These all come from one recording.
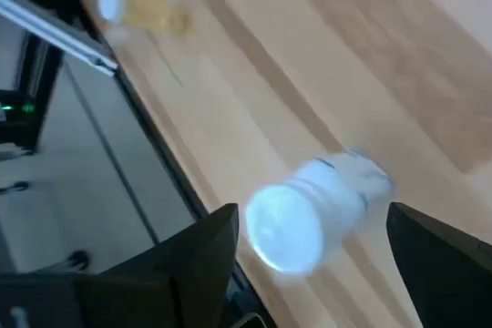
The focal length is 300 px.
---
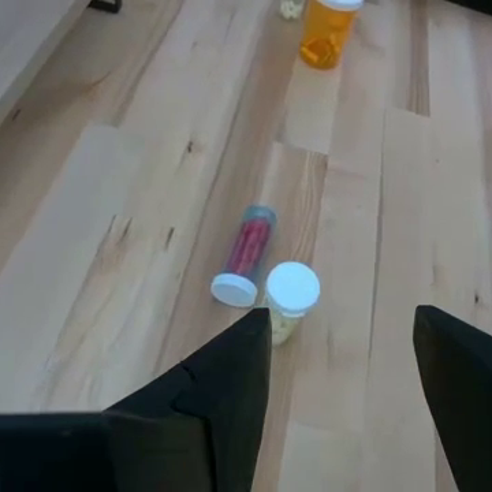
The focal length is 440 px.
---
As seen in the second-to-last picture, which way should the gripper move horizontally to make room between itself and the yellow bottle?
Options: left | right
right
